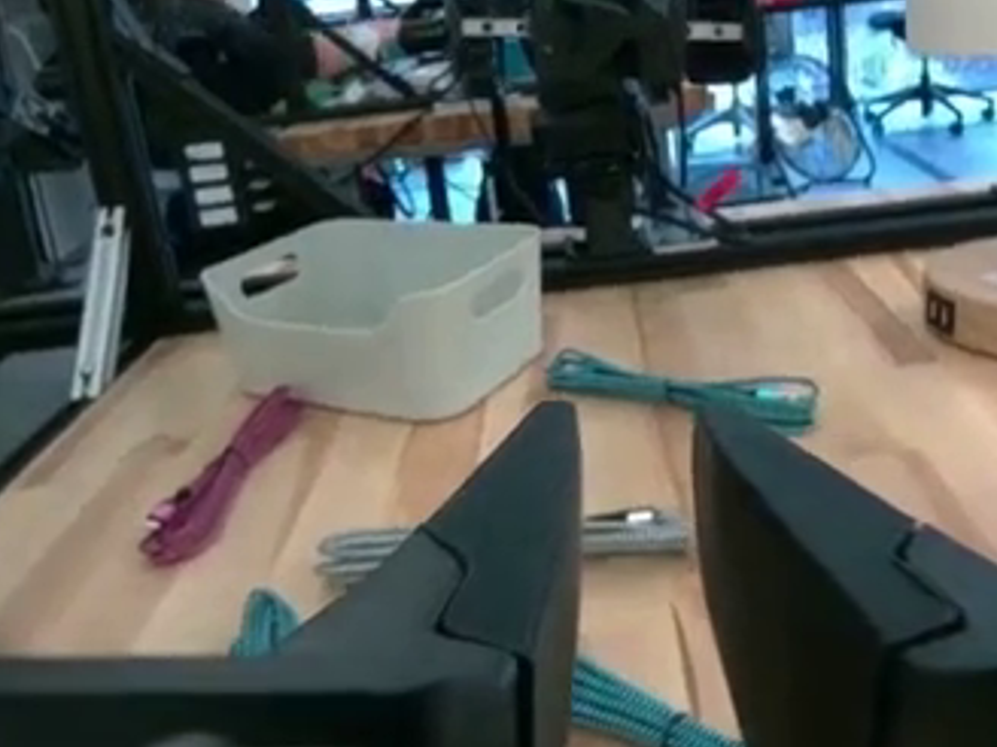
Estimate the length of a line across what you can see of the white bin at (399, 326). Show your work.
Real size ≈ 20.6 cm
Edge pixels: (215, 312), (540, 326)
Apparent size = √((540 − 215)² + (326 − 312)²) = 325 px
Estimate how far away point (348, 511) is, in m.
0.487
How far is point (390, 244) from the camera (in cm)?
71.6
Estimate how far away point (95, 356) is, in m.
0.692
